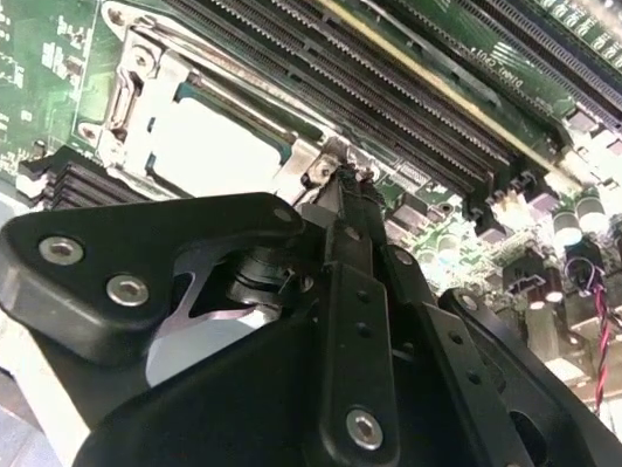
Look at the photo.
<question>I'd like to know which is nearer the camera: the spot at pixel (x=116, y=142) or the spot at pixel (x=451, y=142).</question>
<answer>spot at pixel (x=451, y=142)</answer>
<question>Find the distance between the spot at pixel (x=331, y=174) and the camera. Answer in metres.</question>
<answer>0.161</answer>
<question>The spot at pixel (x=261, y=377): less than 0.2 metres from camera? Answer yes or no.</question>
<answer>Yes</answer>
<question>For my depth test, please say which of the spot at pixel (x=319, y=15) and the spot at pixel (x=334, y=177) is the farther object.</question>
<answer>spot at pixel (x=334, y=177)</answer>
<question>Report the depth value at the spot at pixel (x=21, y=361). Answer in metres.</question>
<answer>0.071</answer>
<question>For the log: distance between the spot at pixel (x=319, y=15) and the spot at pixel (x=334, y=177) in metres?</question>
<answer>0.051</answer>
